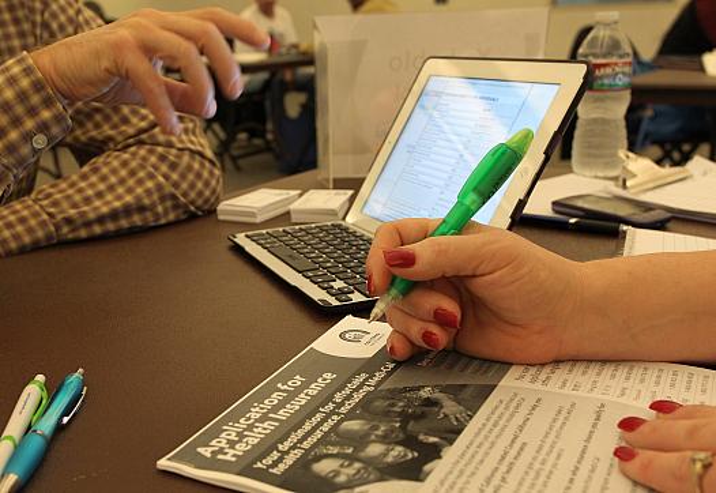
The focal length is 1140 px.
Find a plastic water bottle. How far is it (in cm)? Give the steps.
Position in the image: (603, 100)
Endpoints: (596, 176), (611, 12)
Size in the image = sqrt((611 - 596)^2 + (176 - 12)^2) = 165 px
Actual size: about 18.1 cm
Depth = focal length * actual size / size in the image = 1140 * 18.1 / 165 = 125.1 cm
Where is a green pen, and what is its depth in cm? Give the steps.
Position in the image: (467, 203)
Endpoints: (370, 320), (528, 128)
Size in the image = sqrt((528 - 370)^2 + (320 - 128)^2) = 249 px
Actual size: about 16.0 cm
Depth = focal length * actual size / size in the image = 1140 * 16.0 / 249 = 73.3 cm
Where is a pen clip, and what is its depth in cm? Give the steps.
Position in the image: (41, 401)
Endpoints: (33, 425), (41, 382)
Size in the image = sqrt((41 - 33)^2 + (425 - 382)^2) = 44 px
Actual size: about 2.7 cm
Depth = focal length * actual size / size in the image = 1140 * 2.7 / 44 = 70.0 cm
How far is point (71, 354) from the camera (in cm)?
75.7
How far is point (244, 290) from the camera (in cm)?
86.0
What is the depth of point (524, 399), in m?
0.673
